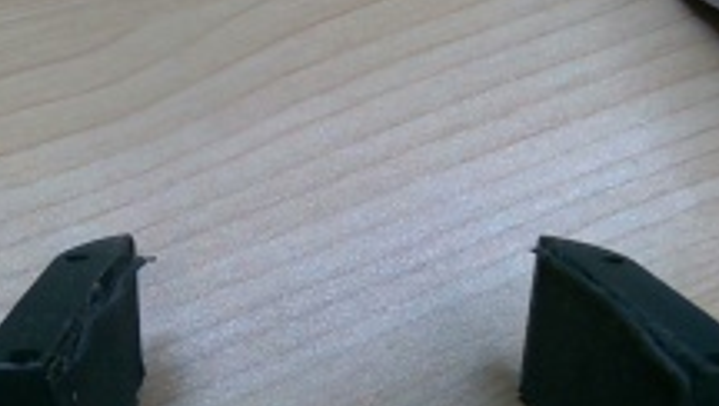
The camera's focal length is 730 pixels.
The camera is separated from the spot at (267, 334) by 11.1 centimeters.
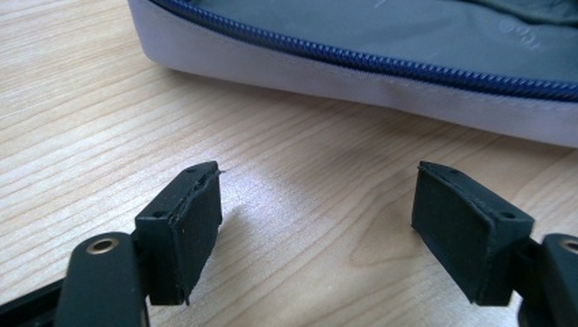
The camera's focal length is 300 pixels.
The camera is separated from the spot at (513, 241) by 6.2 centimeters.
